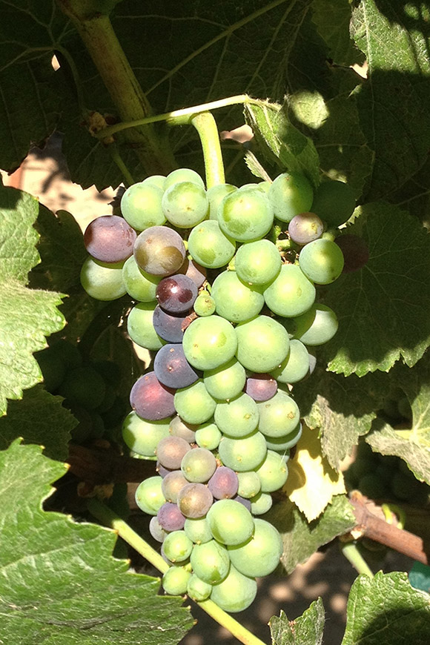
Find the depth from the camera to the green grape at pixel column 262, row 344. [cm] I'd say 24.0 centimetres.
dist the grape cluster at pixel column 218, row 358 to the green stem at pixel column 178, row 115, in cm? Close to 7.0 centimetres.
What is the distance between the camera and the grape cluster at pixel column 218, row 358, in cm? I'd estimate 23.9 centimetres.
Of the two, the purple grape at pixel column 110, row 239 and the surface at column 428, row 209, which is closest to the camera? The purple grape at pixel column 110, row 239 is nearer the lens.
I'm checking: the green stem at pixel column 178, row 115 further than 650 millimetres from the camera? No.
